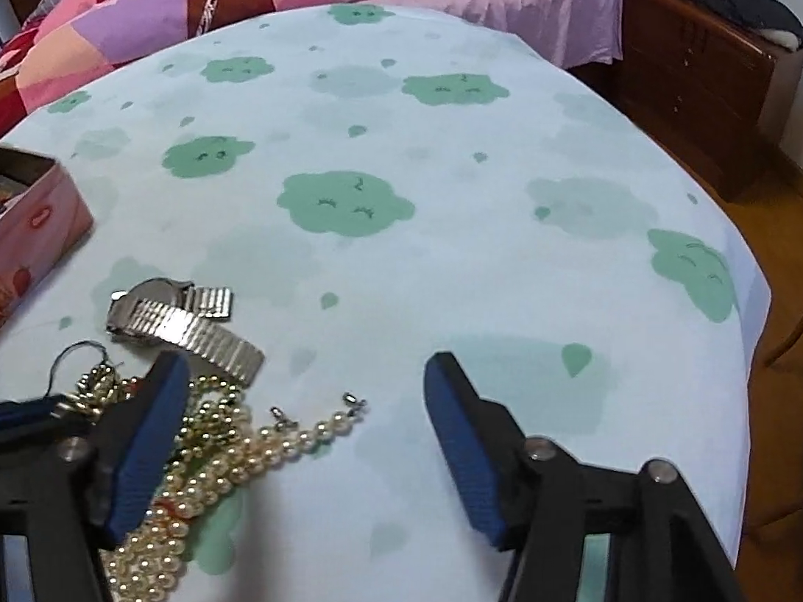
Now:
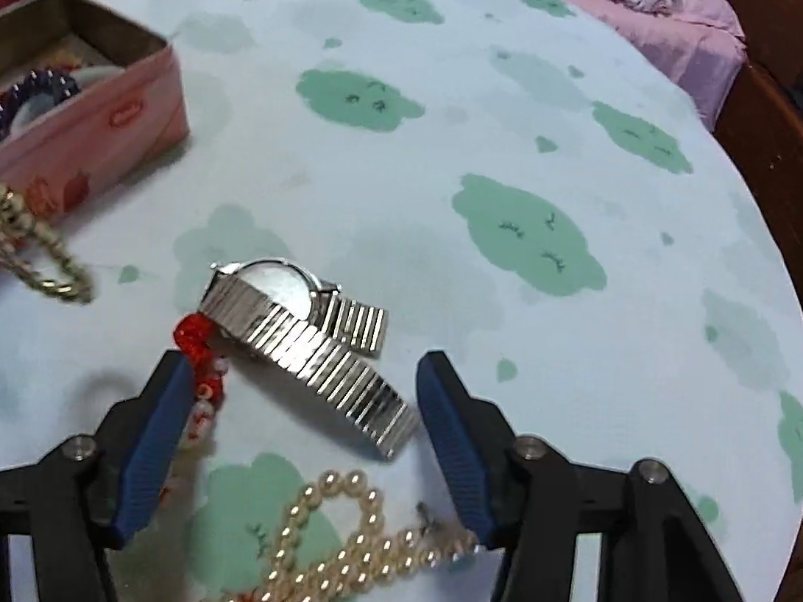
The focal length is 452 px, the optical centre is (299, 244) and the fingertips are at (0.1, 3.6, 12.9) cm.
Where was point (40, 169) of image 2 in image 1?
out of view
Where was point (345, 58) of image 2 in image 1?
[196, 128]
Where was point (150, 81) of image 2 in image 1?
[51, 189]
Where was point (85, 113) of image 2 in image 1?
[12, 224]
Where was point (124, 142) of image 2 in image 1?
[46, 237]
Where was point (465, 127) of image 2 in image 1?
[288, 143]
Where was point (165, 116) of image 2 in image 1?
[70, 212]
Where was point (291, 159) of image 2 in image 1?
[161, 214]
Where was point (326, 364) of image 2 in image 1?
[198, 333]
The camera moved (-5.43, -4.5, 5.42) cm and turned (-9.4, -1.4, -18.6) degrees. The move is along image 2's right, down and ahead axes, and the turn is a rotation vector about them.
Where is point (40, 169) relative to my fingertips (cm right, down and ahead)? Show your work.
Match in image 1: out of view, so can't triangulate
Estimated depth: about 15.0 cm
Right of the camera: about -9.9 cm
Down from the camera: about -2.9 cm
From the fingertips = (right, down, depth) - fingertips = (-9.9, -2.9, 15.0) - (0.1, 3.6, 12.9) = (-10.0, -6.5, 2.1) cm
Between the fingers? no
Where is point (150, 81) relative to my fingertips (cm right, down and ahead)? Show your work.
Match in image 1: (51, 189)
Lens distortion: too large to triangulate
Estimated depth: about 16.8 cm
Right of the camera: about -6.1 cm
Down from the camera: about -6.6 cm
From the fingertips = (right, down, depth) - fingertips = (-6.1, -6.6, 16.8) - (0.1, 3.6, 12.9) = (-6.2, -10.2, 3.9) cm
Between the fingers? no
